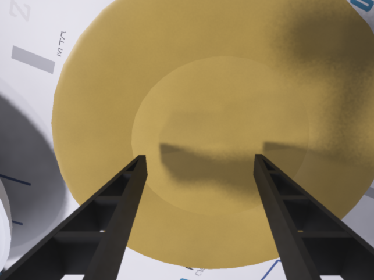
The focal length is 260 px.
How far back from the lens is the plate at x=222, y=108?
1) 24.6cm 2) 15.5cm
2) 15.5cm
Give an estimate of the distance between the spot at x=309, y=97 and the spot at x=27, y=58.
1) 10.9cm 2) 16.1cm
2) 16.1cm
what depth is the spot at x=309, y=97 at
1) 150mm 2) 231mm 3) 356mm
1) 150mm
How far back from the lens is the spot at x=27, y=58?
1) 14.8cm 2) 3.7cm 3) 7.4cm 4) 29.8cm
1) 14.8cm
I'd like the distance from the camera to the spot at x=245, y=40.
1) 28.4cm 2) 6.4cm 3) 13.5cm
3) 13.5cm
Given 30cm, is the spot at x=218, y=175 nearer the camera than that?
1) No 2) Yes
2) Yes
